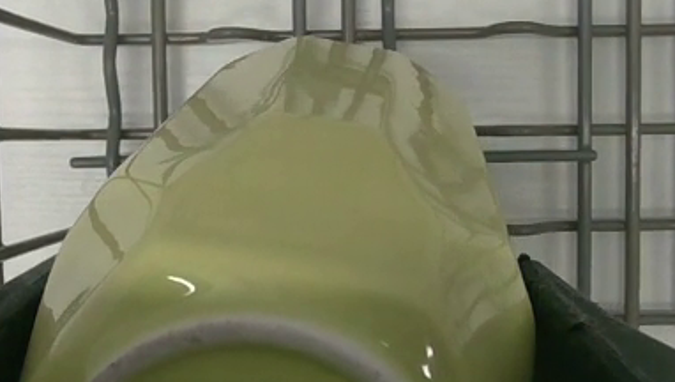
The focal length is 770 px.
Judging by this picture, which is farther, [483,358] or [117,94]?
[117,94]

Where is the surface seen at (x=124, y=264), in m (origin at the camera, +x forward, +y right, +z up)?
(0.091, -0.025, -0.009)

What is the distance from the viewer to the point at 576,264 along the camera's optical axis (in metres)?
0.233

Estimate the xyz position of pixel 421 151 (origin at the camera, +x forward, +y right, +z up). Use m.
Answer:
(0.115, 0.013, 0.006)

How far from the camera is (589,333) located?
103mm

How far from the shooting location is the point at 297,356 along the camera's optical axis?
85mm

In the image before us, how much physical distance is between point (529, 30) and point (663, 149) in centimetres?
5.4

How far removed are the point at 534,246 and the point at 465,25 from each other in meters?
0.070

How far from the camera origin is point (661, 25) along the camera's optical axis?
22.6 cm

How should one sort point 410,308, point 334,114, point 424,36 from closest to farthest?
point 410,308
point 334,114
point 424,36

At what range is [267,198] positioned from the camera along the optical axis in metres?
0.096

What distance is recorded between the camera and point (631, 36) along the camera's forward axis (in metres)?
0.226

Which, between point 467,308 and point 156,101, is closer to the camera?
point 467,308

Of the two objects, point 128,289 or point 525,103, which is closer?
point 128,289

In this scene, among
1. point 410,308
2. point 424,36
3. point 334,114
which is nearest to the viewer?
point 410,308

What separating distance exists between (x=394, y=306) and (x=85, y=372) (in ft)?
0.122

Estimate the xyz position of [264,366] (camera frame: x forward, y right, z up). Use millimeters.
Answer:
(87, -8, -20)

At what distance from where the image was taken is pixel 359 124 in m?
0.112

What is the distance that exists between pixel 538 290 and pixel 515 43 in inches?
4.86

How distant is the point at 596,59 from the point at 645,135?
0.027 meters

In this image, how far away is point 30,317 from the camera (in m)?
0.113

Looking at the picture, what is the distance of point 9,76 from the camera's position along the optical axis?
0.787 feet
